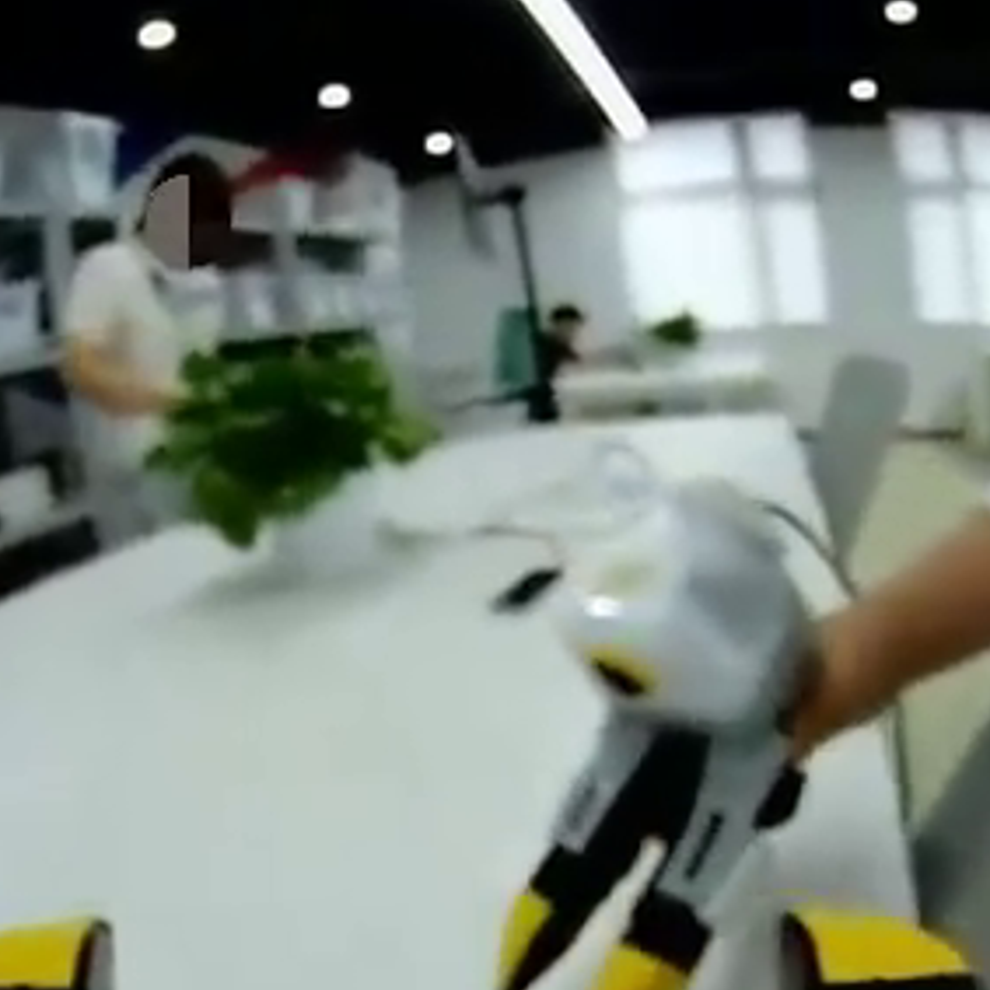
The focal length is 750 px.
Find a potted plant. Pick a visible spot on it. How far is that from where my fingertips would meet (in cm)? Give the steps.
Where the fingertips would meet: at (453, 928), depth ≈ 11.6 cm
Potted plant: at (271, 446), depth ≈ 81.9 cm
Ahead = object depth - fingertip depth = 81.9 - 11.6 = 70.3 cm
Right of the fingertips ≈ -18.6 cm
Down from the fingertips ≈ -21.0 cm
Distance = sqrt(ahead^2 + right^2 + down^2) = sqrt(70.3^2 + (-18.6)^2 + (-21.0)^2) = 75.7 cm
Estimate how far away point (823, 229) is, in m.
4.07
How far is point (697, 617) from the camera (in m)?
0.22
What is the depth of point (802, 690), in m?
0.26
